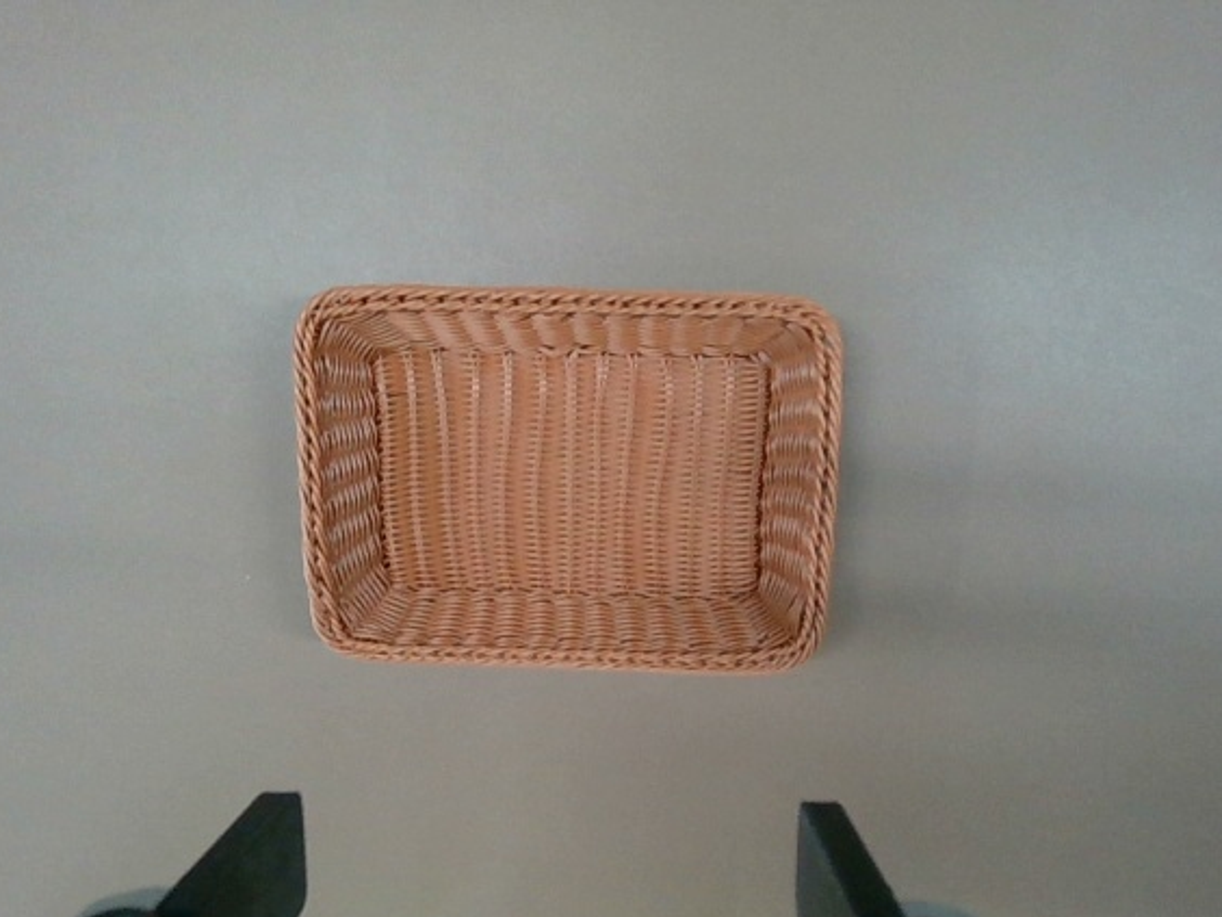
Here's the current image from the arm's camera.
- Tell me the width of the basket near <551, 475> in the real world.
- 24.1 cm or so.
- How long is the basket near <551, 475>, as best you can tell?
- I'd say 34.4 cm.
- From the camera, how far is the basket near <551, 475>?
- 59.9 cm from the camera.
